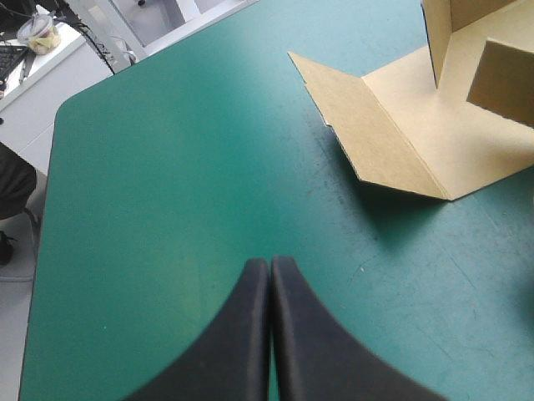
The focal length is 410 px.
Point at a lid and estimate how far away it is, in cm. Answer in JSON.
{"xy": [37, 25], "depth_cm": 144.0}
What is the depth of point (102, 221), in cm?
48.3
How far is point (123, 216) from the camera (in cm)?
47.5
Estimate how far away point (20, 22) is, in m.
1.479
